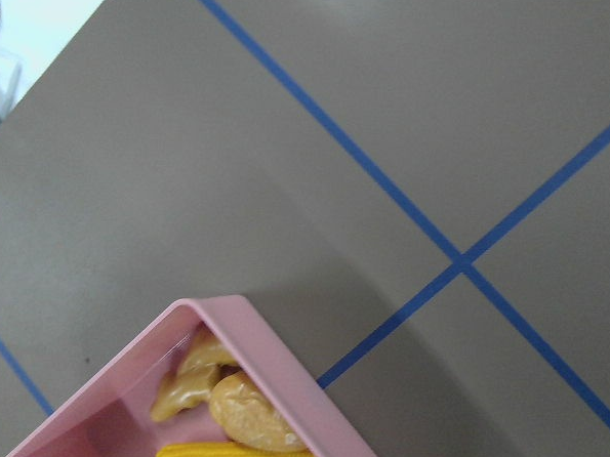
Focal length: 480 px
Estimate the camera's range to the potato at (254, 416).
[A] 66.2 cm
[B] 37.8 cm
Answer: [B] 37.8 cm
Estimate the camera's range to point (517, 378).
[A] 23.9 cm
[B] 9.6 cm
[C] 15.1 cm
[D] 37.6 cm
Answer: [D] 37.6 cm
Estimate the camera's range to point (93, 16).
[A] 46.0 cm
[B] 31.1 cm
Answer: [A] 46.0 cm
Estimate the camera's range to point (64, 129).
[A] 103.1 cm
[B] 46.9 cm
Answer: [B] 46.9 cm
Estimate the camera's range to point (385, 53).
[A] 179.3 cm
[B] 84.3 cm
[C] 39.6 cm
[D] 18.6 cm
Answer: [C] 39.6 cm
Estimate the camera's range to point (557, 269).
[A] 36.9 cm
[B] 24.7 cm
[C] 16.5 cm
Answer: [A] 36.9 cm
